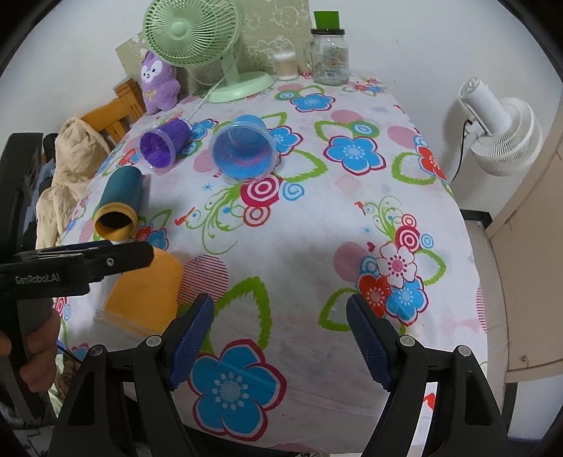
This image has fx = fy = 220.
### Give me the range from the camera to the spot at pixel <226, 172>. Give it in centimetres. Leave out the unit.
24.7

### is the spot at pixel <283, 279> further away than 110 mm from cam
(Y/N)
Y

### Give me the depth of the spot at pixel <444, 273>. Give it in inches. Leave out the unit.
6.3

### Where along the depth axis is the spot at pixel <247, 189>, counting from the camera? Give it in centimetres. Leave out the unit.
24.6

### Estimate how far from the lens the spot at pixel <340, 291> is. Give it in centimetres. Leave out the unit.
17.2

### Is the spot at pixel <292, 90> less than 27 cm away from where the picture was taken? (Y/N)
N

